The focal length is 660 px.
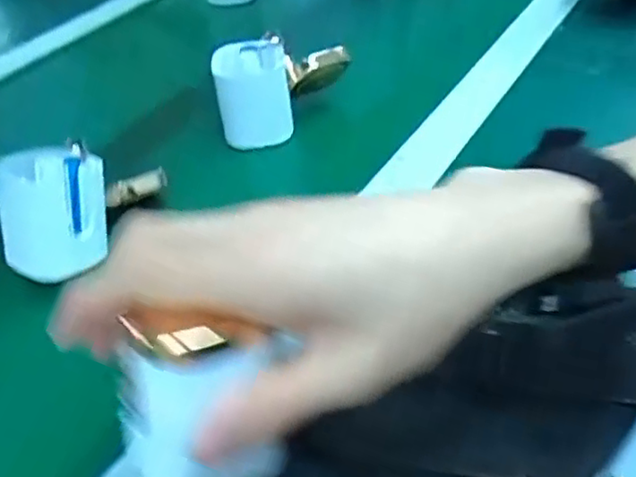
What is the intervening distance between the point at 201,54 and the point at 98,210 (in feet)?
1.613

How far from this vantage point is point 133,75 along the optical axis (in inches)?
34.35

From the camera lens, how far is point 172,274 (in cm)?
22.1

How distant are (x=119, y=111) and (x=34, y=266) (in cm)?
55.2

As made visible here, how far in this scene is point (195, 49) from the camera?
84.5 centimetres

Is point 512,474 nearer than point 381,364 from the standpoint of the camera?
No

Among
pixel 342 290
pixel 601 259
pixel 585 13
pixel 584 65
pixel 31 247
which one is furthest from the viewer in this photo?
pixel 585 13

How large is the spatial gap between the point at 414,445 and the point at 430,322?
0.091 m

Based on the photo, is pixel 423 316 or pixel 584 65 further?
pixel 584 65

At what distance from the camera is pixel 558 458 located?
287 millimetres

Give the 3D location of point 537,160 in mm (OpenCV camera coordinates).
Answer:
(91, -32, 274)

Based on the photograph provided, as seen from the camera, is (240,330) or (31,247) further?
(31,247)

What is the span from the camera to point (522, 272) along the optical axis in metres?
0.232

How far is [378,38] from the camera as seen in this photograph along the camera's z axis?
1595mm

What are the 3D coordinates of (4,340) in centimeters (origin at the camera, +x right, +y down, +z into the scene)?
(-20.1, 6.5, 42.6)

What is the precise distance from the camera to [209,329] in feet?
0.717

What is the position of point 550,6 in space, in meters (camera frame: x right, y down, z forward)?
(0.238, -0.237, 0.676)

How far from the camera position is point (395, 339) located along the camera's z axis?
0.225 meters

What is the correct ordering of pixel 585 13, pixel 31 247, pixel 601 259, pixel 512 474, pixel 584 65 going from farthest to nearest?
pixel 585 13, pixel 584 65, pixel 31 247, pixel 512 474, pixel 601 259

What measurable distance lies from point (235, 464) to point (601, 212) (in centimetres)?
15.9

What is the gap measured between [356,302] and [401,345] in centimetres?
2.2

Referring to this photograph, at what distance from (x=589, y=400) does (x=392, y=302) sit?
0.477ft

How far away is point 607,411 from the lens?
0.307 meters
